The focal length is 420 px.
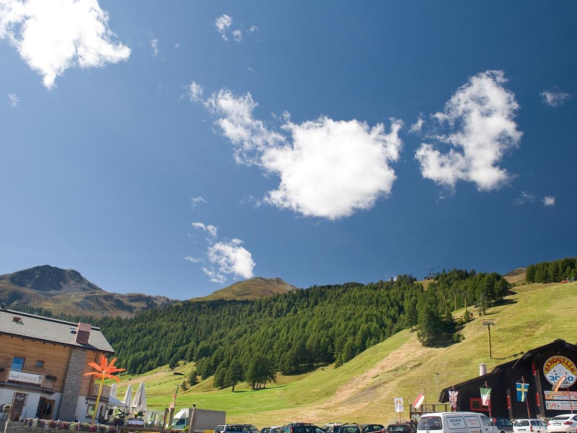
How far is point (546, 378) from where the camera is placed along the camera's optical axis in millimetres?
47727

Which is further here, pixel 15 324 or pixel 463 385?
pixel 463 385

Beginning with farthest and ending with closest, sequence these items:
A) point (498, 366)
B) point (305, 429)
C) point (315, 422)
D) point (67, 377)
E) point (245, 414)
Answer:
point (245, 414) > point (315, 422) > point (498, 366) > point (67, 377) > point (305, 429)

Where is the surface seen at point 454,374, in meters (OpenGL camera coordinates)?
(27.83, -26.51, -71.56)

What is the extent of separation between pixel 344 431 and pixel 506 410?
98.4 feet

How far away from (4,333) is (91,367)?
9293 mm

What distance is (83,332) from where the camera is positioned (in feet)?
149

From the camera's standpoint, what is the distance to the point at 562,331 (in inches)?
2999

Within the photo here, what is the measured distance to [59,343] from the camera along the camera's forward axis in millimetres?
42756

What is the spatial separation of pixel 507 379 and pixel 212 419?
34270 millimetres

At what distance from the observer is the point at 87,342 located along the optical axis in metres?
45.4

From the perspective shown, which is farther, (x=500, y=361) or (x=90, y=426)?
(x=500, y=361)

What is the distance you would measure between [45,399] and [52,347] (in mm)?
5003

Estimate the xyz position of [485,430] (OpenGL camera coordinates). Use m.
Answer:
(10.26, -11.13, -22.23)

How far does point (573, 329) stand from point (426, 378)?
89.4ft

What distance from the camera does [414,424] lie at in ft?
122

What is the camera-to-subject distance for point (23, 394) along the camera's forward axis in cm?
3831

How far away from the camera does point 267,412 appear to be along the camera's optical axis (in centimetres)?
7596

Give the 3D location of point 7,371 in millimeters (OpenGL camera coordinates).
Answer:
(-25476, -13970, -37878)

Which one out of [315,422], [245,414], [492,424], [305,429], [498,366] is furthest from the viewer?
[245,414]

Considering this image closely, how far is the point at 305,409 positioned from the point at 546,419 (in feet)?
130

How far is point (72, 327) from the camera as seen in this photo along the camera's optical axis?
4804 centimetres

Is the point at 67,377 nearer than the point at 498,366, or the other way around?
the point at 67,377
